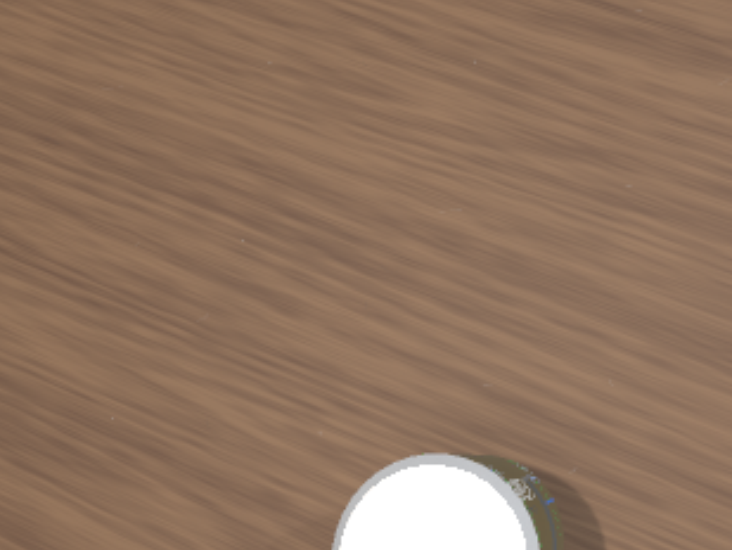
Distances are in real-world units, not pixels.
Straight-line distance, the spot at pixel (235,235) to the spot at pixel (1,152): 14 cm.
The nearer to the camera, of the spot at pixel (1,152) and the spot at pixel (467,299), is the spot at pixel (467,299).
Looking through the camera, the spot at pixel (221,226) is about 49 cm away.
